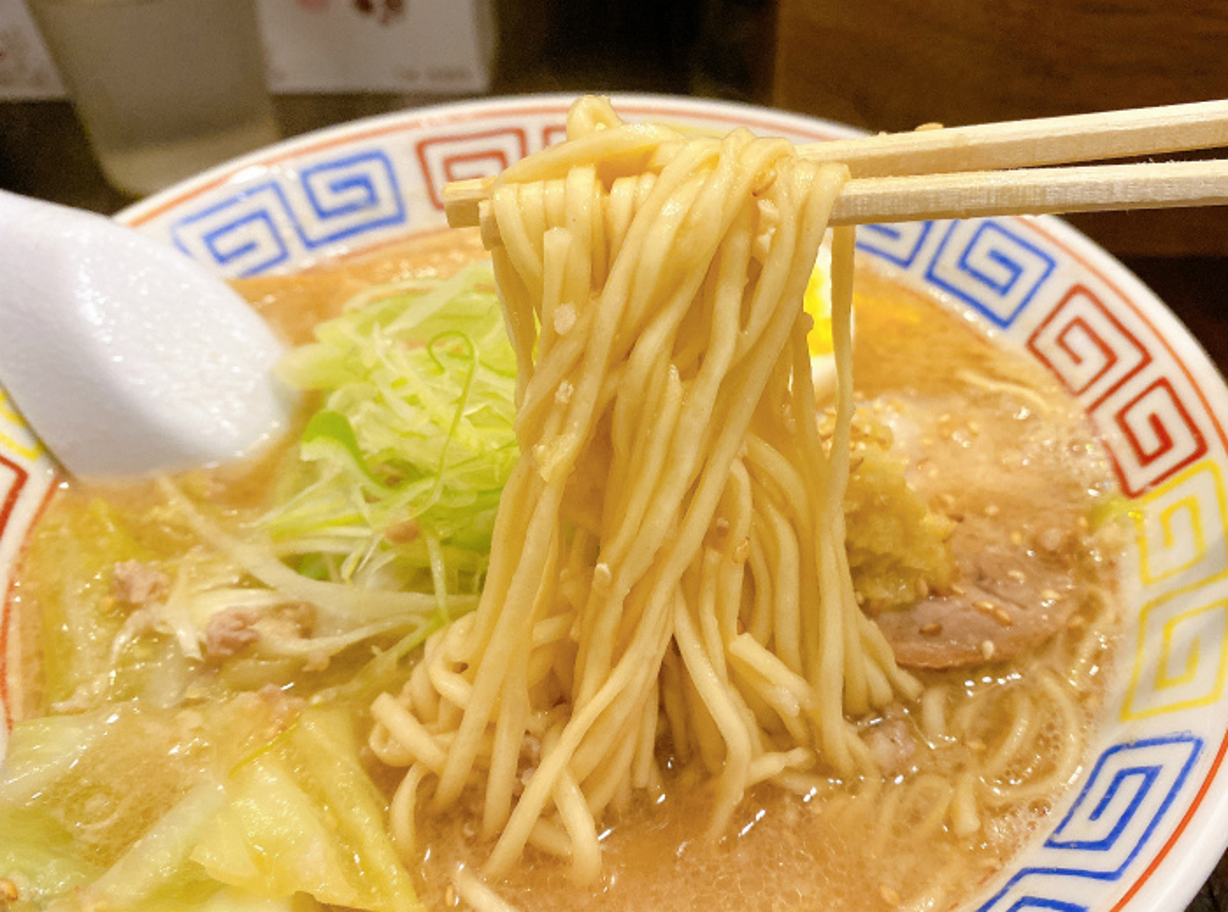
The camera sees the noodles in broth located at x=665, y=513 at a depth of 7.4 in.
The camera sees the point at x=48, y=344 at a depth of 9.8 in.
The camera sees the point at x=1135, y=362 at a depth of 10.2 in.
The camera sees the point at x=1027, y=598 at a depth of 9.4 in.
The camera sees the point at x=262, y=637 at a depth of 9.1 in.
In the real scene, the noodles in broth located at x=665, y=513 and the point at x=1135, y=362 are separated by 5.1 in, point to point.
